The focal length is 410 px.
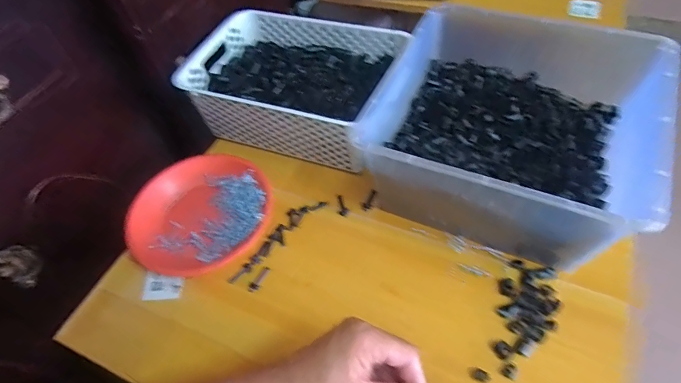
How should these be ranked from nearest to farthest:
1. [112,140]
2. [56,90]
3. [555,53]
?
[56,90] < [555,53] < [112,140]

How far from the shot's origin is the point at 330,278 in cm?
49.6

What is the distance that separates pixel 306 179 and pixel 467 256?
0.248 metres

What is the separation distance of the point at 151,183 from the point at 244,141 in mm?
152

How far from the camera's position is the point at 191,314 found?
0.483 meters

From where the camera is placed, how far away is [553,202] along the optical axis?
1.244 ft

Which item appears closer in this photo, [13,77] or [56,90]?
[13,77]

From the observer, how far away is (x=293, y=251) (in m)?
0.524

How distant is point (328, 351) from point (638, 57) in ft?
1.741

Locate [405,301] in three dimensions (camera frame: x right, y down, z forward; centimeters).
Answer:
(7.6, 12.9, 47.4)

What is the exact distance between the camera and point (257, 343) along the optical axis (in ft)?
1.499

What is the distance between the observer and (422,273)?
0.489 metres

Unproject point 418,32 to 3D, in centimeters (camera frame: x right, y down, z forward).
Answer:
(10.8, -22.0, 57.4)

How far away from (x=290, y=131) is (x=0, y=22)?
330 millimetres

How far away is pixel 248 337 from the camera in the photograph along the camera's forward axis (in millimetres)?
461

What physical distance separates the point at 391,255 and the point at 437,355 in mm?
129

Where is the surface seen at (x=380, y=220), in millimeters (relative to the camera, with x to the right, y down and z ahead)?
(53, 39, 543)

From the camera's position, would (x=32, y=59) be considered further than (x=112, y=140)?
No

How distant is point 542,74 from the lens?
59.5 centimetres

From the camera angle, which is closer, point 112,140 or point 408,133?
point 408,133

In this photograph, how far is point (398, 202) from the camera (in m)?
0.542

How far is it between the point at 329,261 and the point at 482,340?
19.6 centimetres

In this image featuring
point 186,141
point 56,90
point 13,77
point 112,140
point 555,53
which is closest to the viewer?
point 13,77
